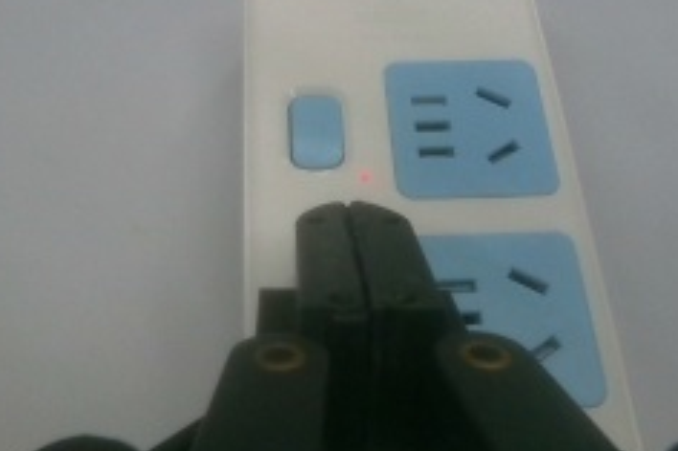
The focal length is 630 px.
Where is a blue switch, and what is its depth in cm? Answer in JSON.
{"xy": [320, 133], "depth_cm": 13.6}
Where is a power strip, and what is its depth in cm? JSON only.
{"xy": [403, 10], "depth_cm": 14.9}
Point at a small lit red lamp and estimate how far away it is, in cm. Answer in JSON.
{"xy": [366, 173], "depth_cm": 13.1}
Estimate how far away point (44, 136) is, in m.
0.168
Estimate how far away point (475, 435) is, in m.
0.060
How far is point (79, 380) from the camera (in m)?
0.143
